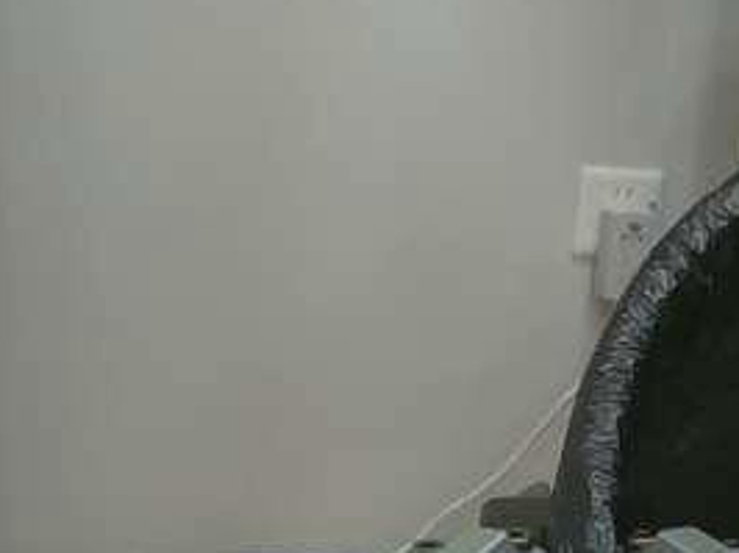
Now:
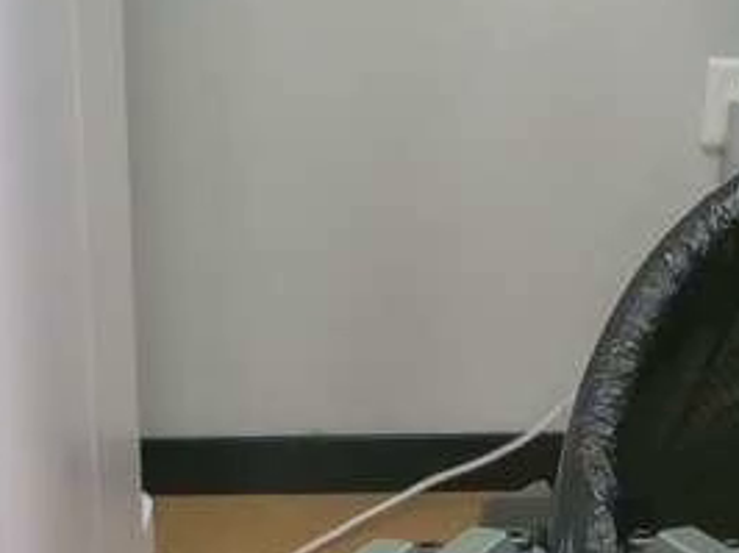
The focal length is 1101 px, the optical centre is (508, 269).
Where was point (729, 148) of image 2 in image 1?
[601, 256]
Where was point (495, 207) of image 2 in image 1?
[363, 318]
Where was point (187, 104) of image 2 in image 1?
[24, 209]
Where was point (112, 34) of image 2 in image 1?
out of view
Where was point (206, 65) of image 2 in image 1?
[48, 167]
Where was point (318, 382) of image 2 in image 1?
[166, 508]
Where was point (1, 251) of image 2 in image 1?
out of view
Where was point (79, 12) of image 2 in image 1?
out of view
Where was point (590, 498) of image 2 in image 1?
on the gripper
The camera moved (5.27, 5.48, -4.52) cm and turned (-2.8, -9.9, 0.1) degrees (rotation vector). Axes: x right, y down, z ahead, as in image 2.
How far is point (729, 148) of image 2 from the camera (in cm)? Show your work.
In image 1: (601, 256)
Lens distortion: small
With the camera's turn undone = (601, 256) rotated by (2.8, 9.9, -0.1) degrees = (798, 200)
Shift in x = 798 − 729 = 69 px
Pixels from centre = 798 − 508 = 290 px
Depth = (focal length × move right − pixels from centre × move ahead) / shift = (1101 × 5.27 − 290 × (-4.52)) / 69 = (5802.27 − (-1310.8)) / 69 = 7113.07 / 69 = 103.1 cm
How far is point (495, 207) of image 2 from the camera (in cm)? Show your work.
In image 1: (363, 318)
Lens distortion: small
With the camera's turn undone = (363, 318) rotated by (2.8, 9.9, -0.1) degrees = (554, 264)
Shift in x = 554 − 495 = 59 px
Pixels from centre = 554 − 508 = 46 px
Depth = (focal length × move right − pixels from centre × move ahead) / shift = (1101 × 5.27 − 46 × (-4.52)) / 59 = (5802.27 − (-207.92)) / 59 = 6010.19 / 59 = 101.9 cm
